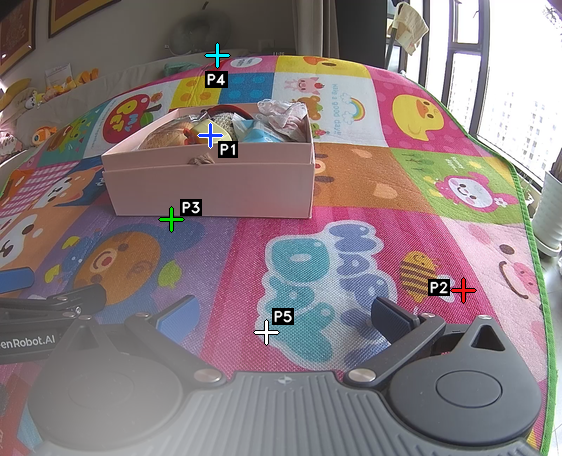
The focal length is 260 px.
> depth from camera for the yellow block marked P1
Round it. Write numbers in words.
nineteen centimetres
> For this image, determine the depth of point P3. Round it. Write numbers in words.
twenty-three centimetres
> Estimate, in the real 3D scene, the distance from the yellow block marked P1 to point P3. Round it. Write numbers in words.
nine centimetres
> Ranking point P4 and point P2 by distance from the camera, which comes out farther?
point P4
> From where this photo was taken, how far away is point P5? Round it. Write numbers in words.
fourteen centimetres
